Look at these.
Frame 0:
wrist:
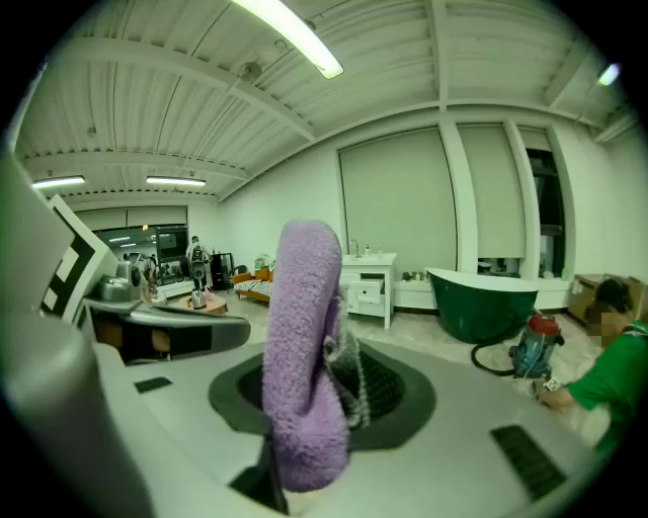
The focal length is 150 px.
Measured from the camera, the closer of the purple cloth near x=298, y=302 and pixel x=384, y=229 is the purple cloth near x=298, y=302.
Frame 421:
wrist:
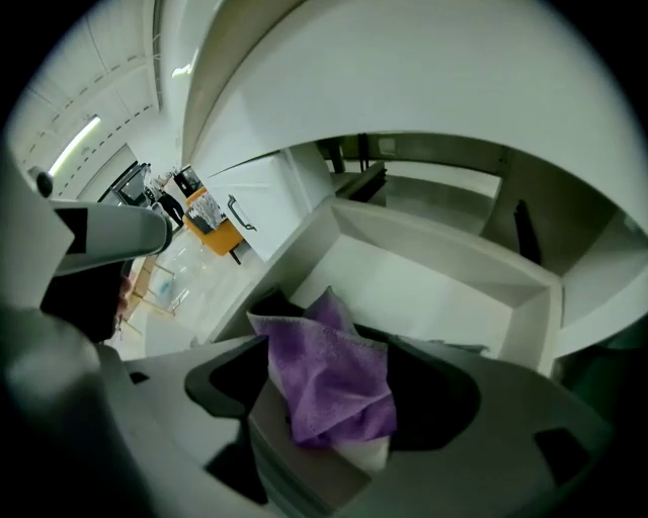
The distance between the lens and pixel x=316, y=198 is 0.2 metres.
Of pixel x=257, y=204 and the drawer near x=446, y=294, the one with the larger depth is pixel x=257, y=204.
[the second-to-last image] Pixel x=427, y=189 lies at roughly 1.7 metres from the camera.
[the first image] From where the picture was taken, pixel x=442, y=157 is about 1.5 metres away.
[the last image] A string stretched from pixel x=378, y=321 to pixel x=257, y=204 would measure 0.3 metres.
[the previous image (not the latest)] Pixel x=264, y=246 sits 3.2 metres from the camera.
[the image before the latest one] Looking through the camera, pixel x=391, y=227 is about 2.0 metres away.
